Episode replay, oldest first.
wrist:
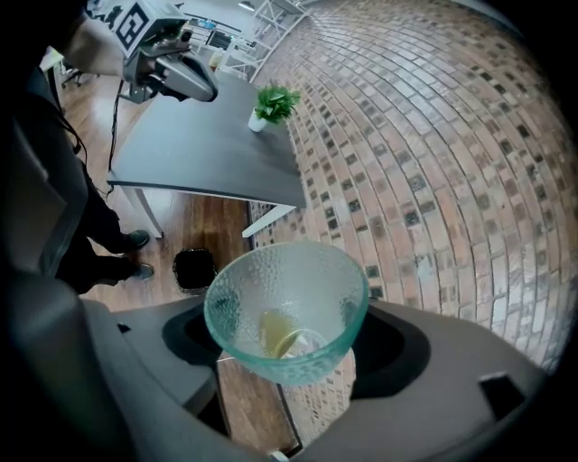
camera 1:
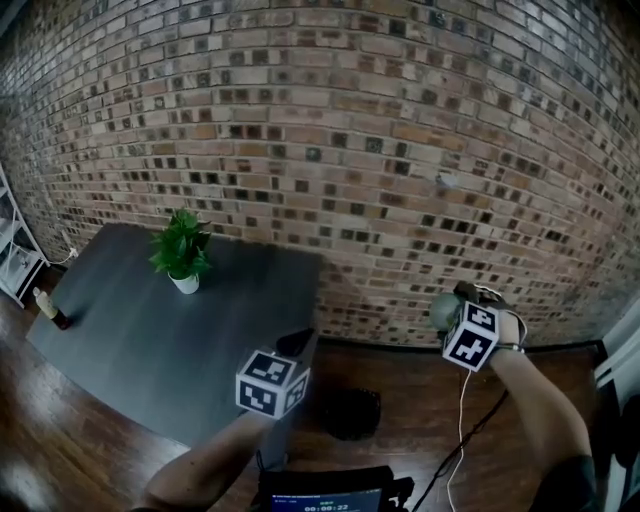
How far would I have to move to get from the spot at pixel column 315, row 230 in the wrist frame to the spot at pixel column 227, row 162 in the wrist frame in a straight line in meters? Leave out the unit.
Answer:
0.490
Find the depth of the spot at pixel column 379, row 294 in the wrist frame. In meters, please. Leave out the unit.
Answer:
0.407
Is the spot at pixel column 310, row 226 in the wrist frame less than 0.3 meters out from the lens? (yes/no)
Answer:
No
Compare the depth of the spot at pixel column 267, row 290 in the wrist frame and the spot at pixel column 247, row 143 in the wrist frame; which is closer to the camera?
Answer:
spot at pixel column 267, row 290 in the wrist frame
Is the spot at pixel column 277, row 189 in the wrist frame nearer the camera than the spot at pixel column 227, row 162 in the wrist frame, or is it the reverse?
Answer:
spot at pixel column 227, row 162 in the wrist frame
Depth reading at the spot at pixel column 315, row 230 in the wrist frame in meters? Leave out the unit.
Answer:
0.650
